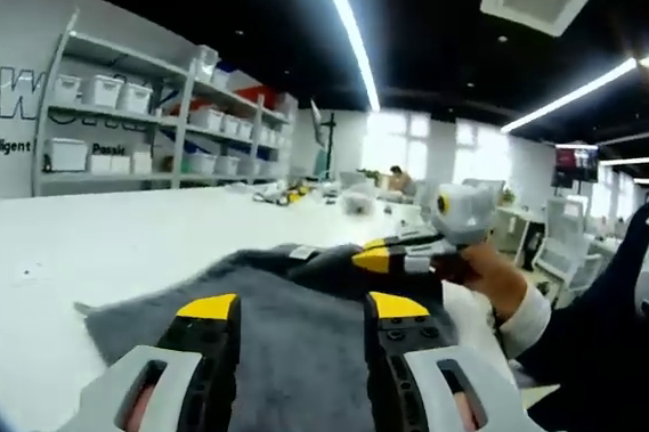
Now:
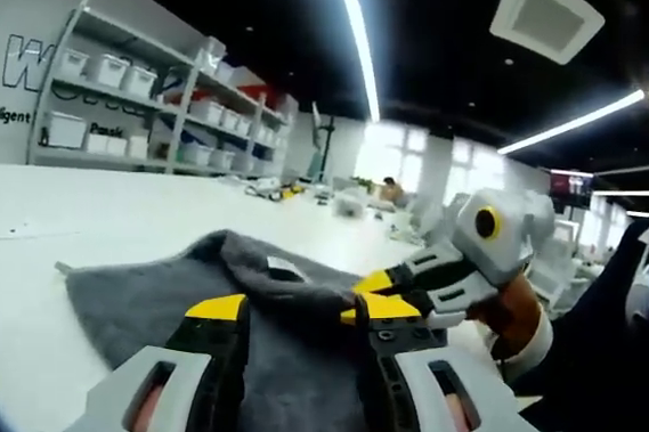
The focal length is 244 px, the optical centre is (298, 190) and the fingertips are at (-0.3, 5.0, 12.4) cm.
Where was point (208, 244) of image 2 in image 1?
[223, 266]
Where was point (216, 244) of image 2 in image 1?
[231, 265]
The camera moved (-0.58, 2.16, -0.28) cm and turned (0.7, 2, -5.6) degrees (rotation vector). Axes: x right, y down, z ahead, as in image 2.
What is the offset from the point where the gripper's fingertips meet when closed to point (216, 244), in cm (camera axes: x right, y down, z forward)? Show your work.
Match in image 1: (231, 265)
Lens distortion: too large to triangulate
Estimated depth ~ 33.0 cm
Right of the camera ~ -11.9 cm
Down from the camera ~ 7.8 cm
From the fingertips = (right, down, depth) - fingertips = (-11.9, 7.8, 33.0) - (-0.3, 5.0, 12.4) = (-11.6, 2.8, 20.6) cm
Would closing now pinch that exact spot? no
